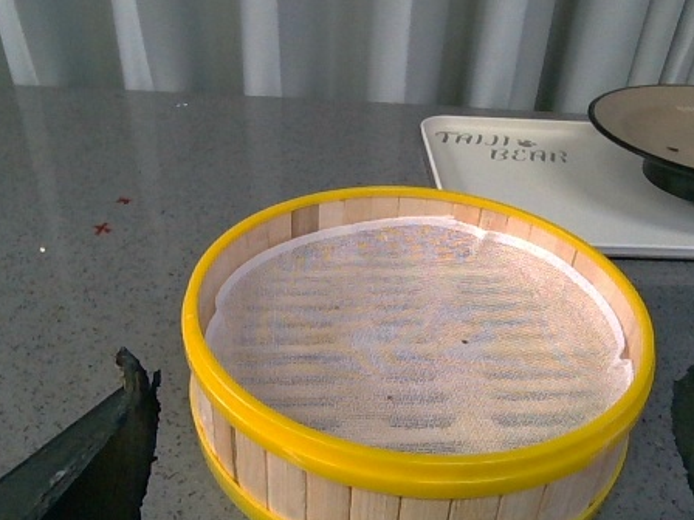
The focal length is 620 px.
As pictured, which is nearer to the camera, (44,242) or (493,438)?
(493,438)

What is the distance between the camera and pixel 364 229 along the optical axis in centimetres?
39.1

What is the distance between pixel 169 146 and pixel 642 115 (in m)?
0.458

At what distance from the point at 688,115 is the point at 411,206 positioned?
371 millimetres

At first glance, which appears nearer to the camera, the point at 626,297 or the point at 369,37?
the point at 626,297

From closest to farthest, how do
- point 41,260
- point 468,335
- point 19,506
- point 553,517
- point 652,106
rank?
point 19,506 < point 553,517 < point 468,335 < point 41,260 < point 652,106

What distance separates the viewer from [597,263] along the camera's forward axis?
0.329m

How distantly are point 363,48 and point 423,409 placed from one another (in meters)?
0.553

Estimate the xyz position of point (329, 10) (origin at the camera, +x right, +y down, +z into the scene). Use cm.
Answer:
(-2.0, -28.7, 71.3)

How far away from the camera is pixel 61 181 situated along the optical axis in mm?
531

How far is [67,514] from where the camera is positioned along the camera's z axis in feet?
0.237

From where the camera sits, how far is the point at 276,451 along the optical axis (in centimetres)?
22.0

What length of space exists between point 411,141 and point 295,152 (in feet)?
0.409

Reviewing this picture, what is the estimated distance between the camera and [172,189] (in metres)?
0.527

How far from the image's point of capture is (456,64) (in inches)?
29.53

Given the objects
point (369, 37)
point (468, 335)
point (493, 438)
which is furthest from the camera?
point (369, 37)

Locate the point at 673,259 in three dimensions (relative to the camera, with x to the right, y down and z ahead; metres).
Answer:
(0.247, -0.001, 0.463)

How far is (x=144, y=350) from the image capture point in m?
0.349

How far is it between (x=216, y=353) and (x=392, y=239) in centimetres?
15.1

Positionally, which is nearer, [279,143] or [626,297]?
[626,297]

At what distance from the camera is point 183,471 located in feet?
0.917

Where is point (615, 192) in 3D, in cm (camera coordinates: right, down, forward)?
(24.5, -6.1, 55.9)
